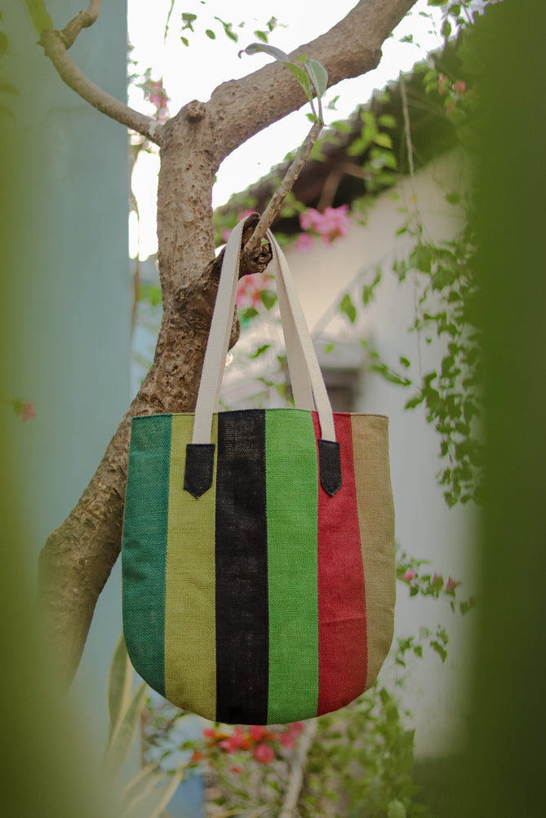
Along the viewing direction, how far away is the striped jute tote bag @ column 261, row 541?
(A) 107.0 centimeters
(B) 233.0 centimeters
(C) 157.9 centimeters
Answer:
A
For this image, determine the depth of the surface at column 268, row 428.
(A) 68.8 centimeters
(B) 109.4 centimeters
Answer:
B
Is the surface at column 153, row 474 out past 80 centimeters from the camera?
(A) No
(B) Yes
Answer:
B
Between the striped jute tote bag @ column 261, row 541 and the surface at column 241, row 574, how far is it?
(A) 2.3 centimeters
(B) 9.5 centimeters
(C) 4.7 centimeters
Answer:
C
